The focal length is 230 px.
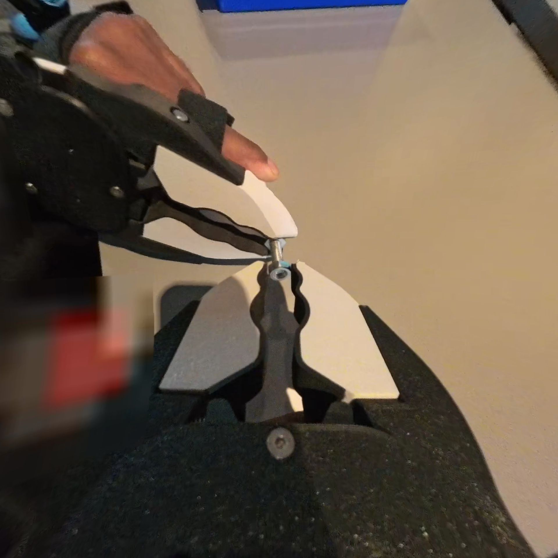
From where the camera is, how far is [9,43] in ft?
3.728

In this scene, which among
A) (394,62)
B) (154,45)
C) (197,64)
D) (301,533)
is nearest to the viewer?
(301,533)

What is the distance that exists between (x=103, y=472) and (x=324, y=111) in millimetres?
316

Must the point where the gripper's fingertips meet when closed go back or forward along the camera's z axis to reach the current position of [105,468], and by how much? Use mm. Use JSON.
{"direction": "back", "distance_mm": 95}

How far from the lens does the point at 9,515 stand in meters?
0.130

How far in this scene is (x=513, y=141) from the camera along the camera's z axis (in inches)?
11.17

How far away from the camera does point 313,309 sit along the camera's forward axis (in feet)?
0.291

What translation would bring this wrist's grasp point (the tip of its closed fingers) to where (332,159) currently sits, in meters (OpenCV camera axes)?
(0.055, -0.112, 0.097)

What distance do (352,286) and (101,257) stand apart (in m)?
0.207

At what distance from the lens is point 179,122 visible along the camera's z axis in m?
0.097

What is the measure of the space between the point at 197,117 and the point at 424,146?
10.22 inches

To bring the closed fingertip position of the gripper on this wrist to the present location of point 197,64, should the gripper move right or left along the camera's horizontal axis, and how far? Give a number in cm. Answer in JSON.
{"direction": "left", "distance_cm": 8.6}

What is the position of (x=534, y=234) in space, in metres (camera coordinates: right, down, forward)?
(0.272, -0.047, 0.249)

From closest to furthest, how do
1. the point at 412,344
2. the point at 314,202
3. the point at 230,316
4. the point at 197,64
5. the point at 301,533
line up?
the point at 301,533, the point at 230,316, the point at 412,344, the point at 314,202, the point at 197,64

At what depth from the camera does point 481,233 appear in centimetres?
24.0

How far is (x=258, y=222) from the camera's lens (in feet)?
0.457

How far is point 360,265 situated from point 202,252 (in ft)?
0.449

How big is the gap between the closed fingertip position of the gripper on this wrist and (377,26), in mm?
384

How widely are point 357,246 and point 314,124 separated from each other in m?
0.142

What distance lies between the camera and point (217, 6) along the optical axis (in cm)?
27.4

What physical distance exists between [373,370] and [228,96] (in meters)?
0.291

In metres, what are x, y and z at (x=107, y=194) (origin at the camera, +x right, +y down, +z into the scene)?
(-0.088, -0.043, 0.120)

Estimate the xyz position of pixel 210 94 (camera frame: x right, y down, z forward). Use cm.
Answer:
(-7.1, -19.1, 24.1)

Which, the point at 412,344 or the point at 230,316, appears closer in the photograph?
the point at 230,316

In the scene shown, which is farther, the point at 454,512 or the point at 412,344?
the point at 412,344

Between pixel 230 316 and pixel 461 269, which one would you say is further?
pixel 461 269

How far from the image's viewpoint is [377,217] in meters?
0.229
